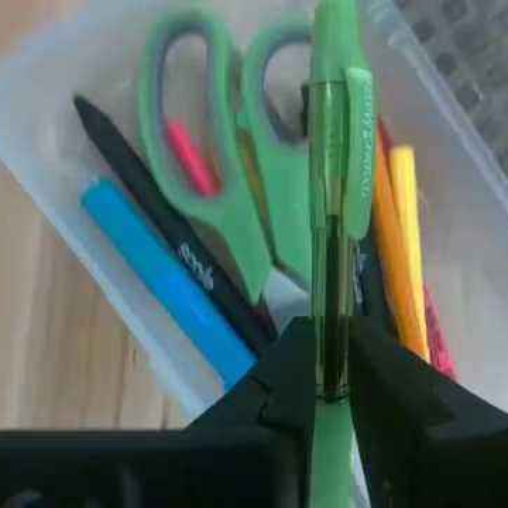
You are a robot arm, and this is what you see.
Q: What move in the plane normal to the approach direction makes the tool tip face the green pen at (336, 157) head-on? Roughly is fine. Write numbers in words.
A: Right: zero centimetres, then up: four centimetres
Q: How far must I translate sideways so my jaws align with the blue pen at (157, 268)? Roughly is fine. Write numbers in words.
A: Left: five centimetres
Q: remaining end effector advance to the blue pen at (157, 268)? Roughly is fine. Write numbers in words.
A: Four centimetres
